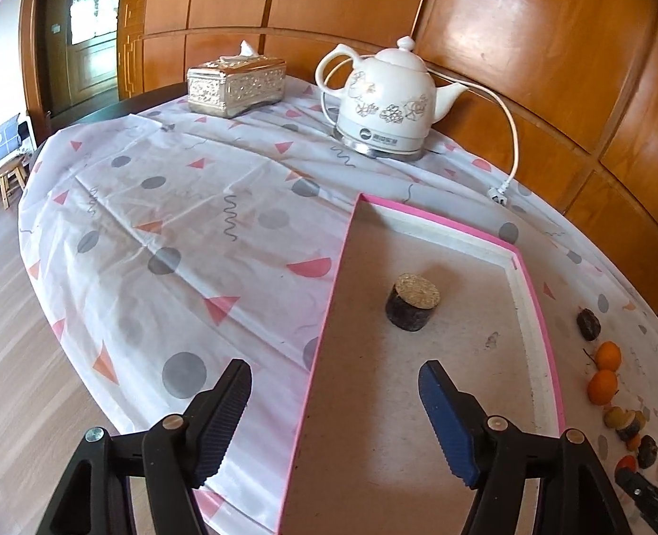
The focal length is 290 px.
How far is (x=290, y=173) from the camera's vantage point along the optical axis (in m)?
0.317

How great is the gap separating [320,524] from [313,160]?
1.186 ft

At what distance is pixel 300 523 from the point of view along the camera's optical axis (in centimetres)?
10.7

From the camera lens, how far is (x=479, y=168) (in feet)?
1.425

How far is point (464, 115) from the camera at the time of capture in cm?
43.0

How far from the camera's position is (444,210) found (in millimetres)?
325

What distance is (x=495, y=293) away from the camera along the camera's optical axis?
0.819 feet

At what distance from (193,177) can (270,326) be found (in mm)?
216

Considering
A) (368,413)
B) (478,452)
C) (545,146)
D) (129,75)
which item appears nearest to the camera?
(478,452)

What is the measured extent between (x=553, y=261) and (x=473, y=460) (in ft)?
1.240

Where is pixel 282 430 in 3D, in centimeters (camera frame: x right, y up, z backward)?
(-2.7, -9.1, -14.4)

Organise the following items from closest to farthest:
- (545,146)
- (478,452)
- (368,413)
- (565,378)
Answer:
1. (478,452)
2. (368,413)
3. (565,378)
4. (545,146)

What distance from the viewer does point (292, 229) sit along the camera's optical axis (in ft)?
0.863

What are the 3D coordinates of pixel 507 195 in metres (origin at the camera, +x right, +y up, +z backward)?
(0.310, 0.130, -0.429)

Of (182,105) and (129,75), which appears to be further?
(129,75)

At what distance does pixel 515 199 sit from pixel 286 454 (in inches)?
19.80

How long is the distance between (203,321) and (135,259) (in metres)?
0.091

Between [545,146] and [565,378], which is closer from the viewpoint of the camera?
[565,378]

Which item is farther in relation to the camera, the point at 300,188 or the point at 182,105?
the point at 182,105

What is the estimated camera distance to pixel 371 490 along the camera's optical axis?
0.125 metres

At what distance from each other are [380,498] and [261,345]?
0.391 feet

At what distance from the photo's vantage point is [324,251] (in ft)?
0.817

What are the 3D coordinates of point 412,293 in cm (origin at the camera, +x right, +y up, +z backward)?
(5.7, -1.8, -19.4)
